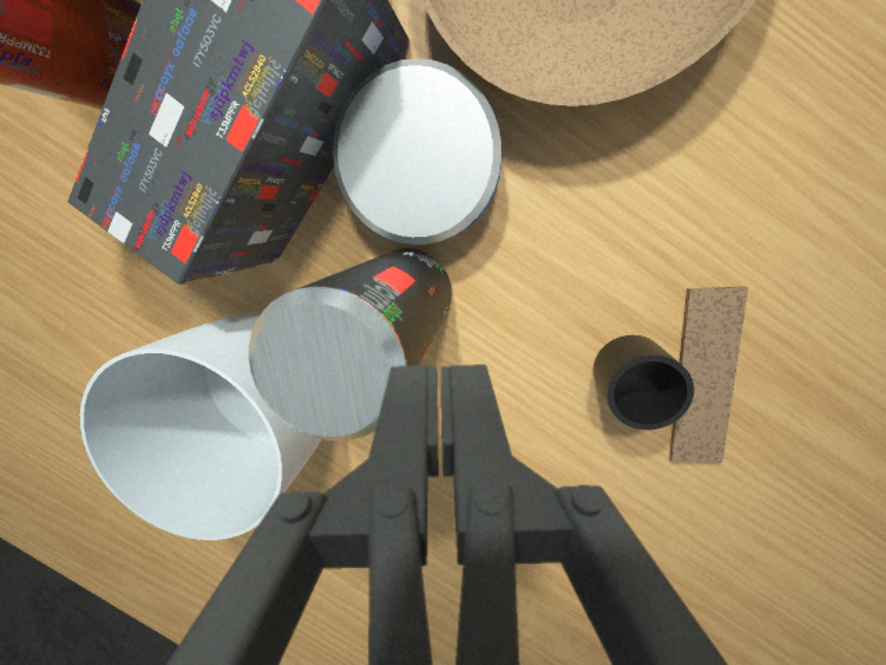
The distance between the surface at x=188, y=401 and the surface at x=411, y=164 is 21.7 cm.
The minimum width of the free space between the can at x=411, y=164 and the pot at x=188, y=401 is 8.4 cm.
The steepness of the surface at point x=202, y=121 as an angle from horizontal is 0°.
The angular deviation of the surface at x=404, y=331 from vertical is 0°.
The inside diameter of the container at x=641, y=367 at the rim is 3.6 cm.
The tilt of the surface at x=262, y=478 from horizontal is 88°.
